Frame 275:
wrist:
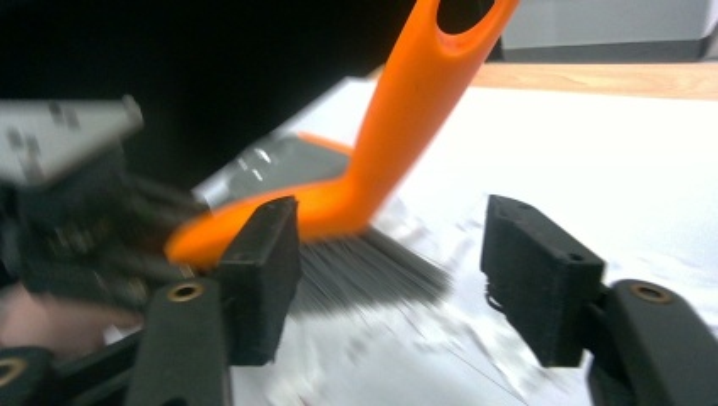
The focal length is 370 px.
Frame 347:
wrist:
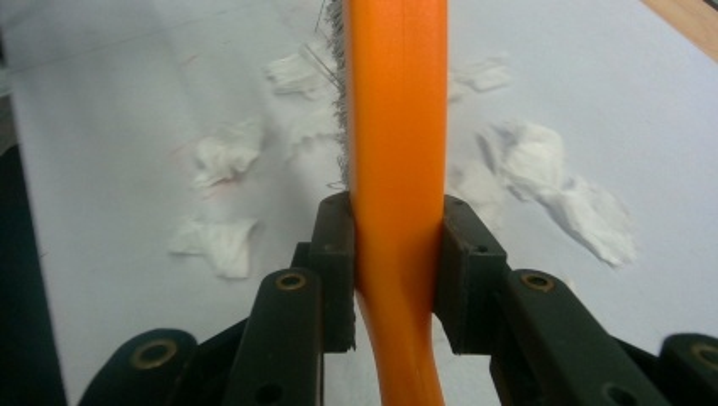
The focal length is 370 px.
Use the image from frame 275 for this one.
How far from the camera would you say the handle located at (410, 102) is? The handle located at (410, 102) sits 9.0 centimetres from the camera.
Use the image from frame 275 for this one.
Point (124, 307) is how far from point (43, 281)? A straight line from point (43, 281) to point (124, 307) would be 3.6 centimetres long.
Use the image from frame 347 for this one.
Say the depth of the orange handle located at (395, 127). The orange handle located at (395, 127) is at a depth of 8.4 centimetres.
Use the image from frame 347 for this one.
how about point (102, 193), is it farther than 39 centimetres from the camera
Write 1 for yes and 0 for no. 0
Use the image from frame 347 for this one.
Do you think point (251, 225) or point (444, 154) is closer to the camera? In the depth comparison of point (251, 225) and point (444, 154), the closer one is point (444, 154).
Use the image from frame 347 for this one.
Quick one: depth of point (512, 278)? The camera is separated from point (512, 278) by 7.2 centimetres.
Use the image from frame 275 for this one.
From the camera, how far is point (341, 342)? The z-distance from the camera to point (341, 342) is 26.8 centimetres.
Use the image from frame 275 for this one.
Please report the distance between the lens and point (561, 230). The camera's distance to point (561, 230) comes out to 7.9 centimetres.
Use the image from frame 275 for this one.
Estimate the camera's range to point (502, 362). The distance between the lens and point (502, 362) is 21.2 centimetres.
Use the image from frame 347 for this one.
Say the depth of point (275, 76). Looking through the camera, point (275, 76) is about 26.9 centimetres away.
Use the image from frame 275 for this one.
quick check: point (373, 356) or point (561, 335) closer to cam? Of point (373, 356) and point (561, 335), nearest the camera position is point (561, 335).
